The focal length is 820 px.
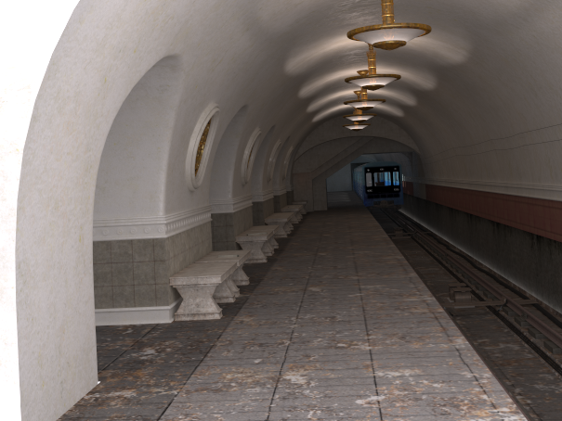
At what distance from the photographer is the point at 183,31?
7.60 meters

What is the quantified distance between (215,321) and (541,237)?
803cm

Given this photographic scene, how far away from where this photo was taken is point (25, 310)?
5349 mm

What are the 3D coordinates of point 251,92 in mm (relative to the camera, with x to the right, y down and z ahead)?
(-489, -1949, 13468)

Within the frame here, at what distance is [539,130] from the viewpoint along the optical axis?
13.7 m

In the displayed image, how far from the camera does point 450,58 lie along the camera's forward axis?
49.6ft

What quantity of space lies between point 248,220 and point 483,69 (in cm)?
627

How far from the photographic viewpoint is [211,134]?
11535 mm

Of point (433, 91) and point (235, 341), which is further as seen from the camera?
point (433, 91)

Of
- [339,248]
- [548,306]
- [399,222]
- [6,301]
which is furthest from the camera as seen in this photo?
[399,222]

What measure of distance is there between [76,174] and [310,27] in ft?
21.7

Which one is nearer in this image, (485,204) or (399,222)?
(485,204)

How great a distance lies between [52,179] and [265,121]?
39.8ft

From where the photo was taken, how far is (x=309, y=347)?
780 cm

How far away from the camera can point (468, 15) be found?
37.6ft

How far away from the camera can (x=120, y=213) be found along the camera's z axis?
376 inches

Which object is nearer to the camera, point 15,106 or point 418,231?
point 15,106

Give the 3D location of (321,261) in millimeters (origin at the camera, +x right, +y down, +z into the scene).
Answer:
(749, 938, 15164)

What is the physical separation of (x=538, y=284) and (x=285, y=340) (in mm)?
8974

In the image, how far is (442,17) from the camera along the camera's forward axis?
1210cm

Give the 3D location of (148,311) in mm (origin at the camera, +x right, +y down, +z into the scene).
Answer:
(-1524, 1151, 9577)

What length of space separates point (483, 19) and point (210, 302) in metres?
5.46

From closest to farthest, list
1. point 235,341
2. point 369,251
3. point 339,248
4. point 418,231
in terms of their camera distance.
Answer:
point 235,341 < point 369,251 < point 339,248 < point 418,231
